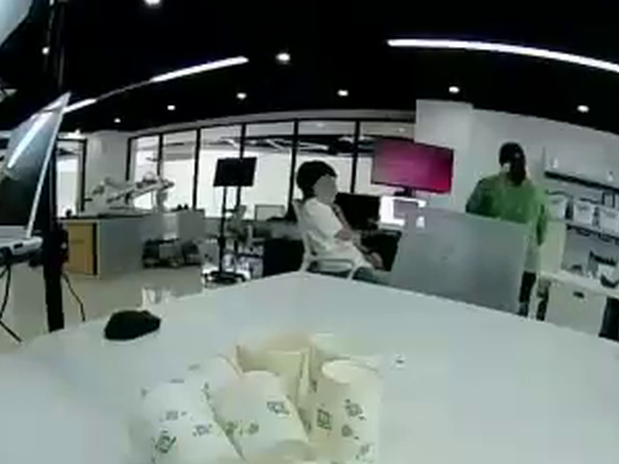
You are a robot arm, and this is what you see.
Let me know the depth of pixel (591,249). [millimetres]
=> 4281 millimetres.
the depth at pixel (462,311)? [millimetres]
=> 1034 millimetres.
How far away from the viewer does pixel (226,425) sit? [millimetres]
=> 316 millimetres.
